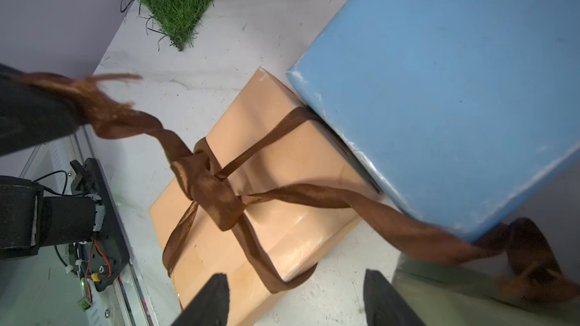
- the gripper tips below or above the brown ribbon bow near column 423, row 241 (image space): Below
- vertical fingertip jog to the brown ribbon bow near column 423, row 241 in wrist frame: Up: 7 millimeters
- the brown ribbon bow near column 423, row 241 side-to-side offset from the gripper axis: Right: 58 millimeters
